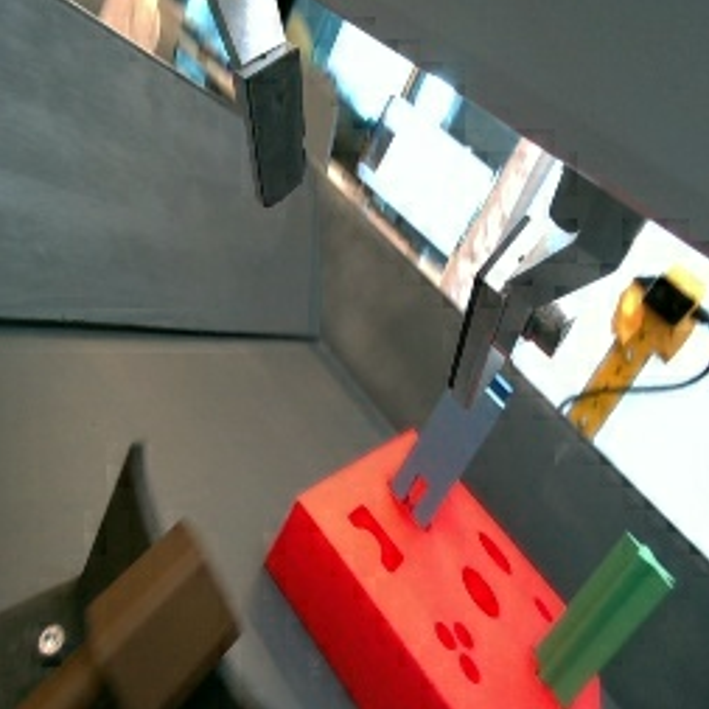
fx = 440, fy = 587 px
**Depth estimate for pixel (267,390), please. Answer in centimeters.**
around 46.1 centimeters

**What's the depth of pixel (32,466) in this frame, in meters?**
around 0.245 meters

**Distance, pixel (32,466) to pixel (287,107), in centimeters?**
around 22.0 centimeters

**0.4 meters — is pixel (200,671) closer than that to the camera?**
yes

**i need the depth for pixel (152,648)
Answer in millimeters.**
around 145 millimeters

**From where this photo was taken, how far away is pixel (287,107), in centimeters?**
around 14.8 centimeters

